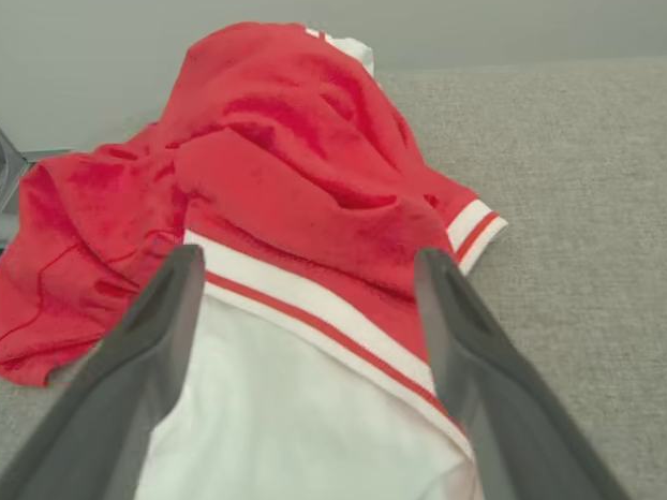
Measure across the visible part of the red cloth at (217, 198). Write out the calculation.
Real size ~ 18.4 cm
Endpoints: (21, 213), (452, 181)
Size in the image = sqrt((452 - 21)**2 + (213 - 181)**2) = 432 px
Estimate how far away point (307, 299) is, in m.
0.160
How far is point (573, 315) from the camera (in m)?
0.184
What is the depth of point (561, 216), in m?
0.212
